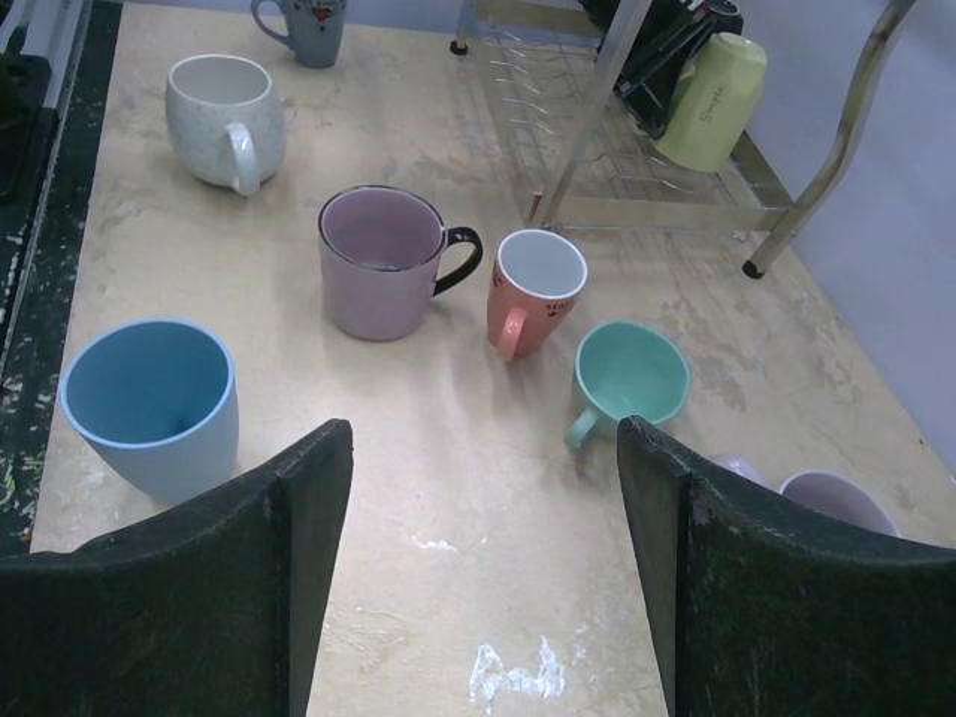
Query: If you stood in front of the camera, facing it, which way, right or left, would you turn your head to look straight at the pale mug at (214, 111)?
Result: Right.
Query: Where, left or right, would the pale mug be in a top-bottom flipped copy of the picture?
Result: Left.
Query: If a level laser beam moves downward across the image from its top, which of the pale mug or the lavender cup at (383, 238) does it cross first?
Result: The pale mug.
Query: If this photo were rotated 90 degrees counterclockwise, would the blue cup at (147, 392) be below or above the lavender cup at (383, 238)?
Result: Below.
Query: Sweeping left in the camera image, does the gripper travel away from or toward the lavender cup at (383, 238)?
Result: Toward.
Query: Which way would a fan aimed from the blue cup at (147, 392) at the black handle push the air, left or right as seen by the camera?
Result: Right.
